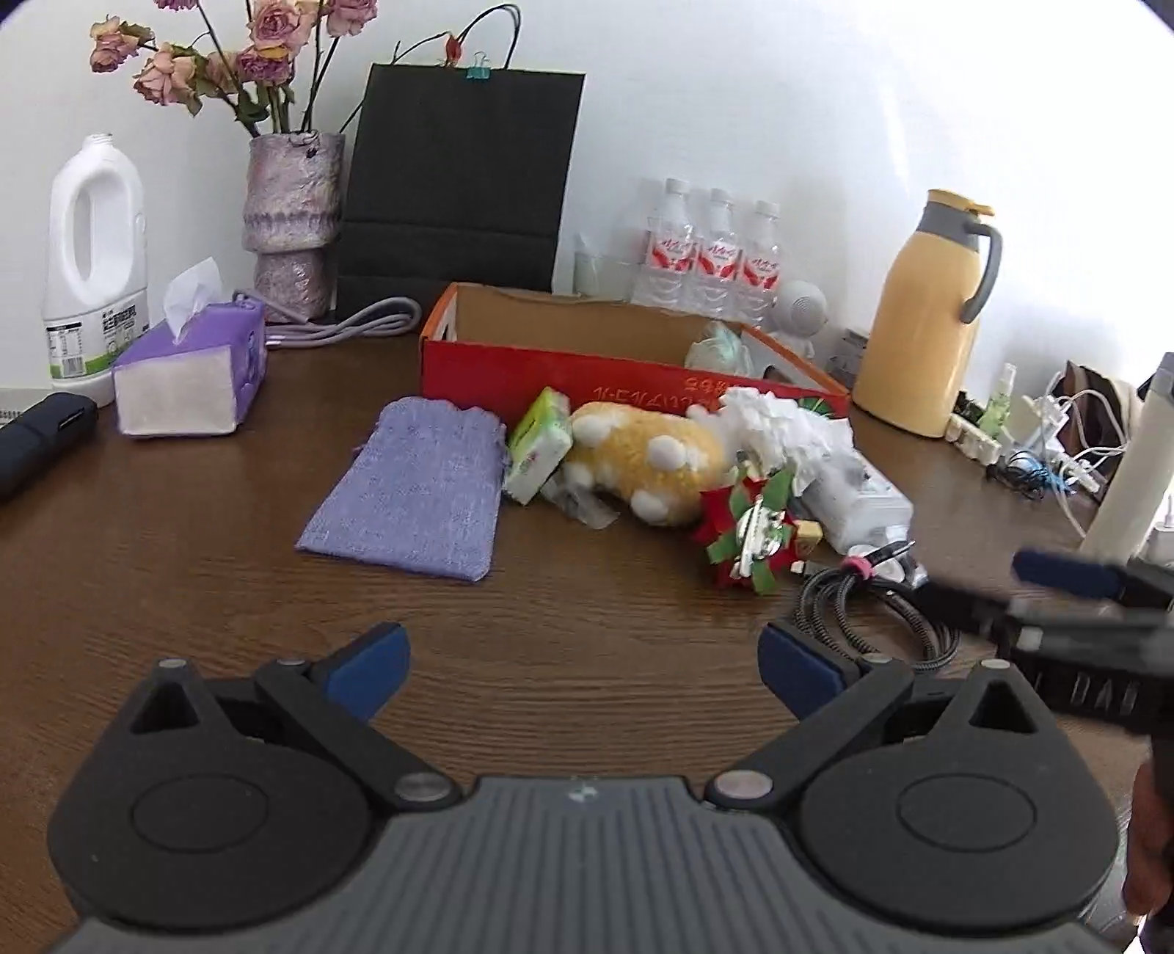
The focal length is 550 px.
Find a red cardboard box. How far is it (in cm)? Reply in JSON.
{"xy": [609, 359], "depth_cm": 35.7}
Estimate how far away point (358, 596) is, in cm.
22.6
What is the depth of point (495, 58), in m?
0.52
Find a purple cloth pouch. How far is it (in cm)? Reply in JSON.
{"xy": [417, 501], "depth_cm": 27.7}
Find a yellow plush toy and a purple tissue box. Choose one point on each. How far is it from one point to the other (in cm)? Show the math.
Yellow plush toy: at (650, 459), depth: about 29.2 cm
Purple tissue box: at (197, 382), depth: about 29.6 cm
Difference in the image plane: about 30.0 cm
Depth difference = 29.6 - 29.2 = 0.4 cm
Straight-line distance = sqrt(difference in the image plane^2 + depth difference^2) = sqrt(30.0^2 + 0.4^2) = 30.0 cm
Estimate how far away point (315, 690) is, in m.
0.08
